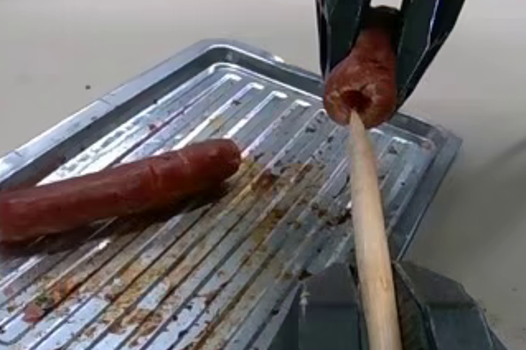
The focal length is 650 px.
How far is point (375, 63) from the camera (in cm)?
14.7
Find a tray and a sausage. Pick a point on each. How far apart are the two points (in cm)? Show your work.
Tray: at (114, 340), depth: about 17.8 cm
Sausage: at (154, 184), depth: about 21.7 cm
Difference in the image plane: about 4.7 cm
Depth difference = 21.7 - 17.8 = 3.9 cm
Distance = sqrt(difference in the image plane^2 + depth difference^2) = sqrt(4.7^2 + 3.9^2) = 6.1 cm
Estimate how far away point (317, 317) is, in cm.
7.5
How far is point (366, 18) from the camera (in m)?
0.167
